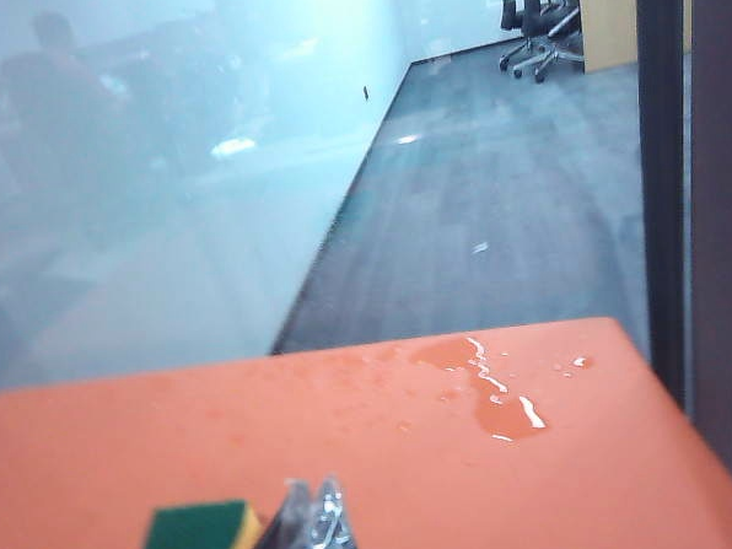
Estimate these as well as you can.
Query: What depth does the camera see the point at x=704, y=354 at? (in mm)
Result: Somewhere near 451 mm.
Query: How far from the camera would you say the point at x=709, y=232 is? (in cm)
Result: It's roughly 40.4 cm from the lens.
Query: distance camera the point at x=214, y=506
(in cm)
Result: The camera is 38.1 cm from the point at x=214, y=506.
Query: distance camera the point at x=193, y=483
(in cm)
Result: 44.7 cm.
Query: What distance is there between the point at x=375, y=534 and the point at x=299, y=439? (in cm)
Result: approx 12.0 cm
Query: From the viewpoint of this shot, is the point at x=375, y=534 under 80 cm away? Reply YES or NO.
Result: YES.
